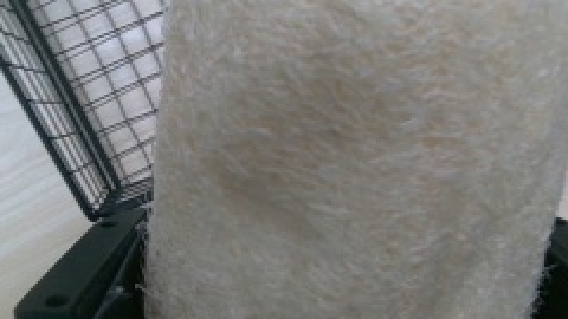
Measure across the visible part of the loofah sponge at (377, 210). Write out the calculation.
True size ≈ 5.4 cm
Endpoints: (157, 191), (551, 226)
Size in the image = sqrt((551 - 157)^2 + (226 - 191)^2) = 396 px
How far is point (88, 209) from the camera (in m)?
0.176
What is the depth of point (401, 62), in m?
0.054
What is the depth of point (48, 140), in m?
0.168
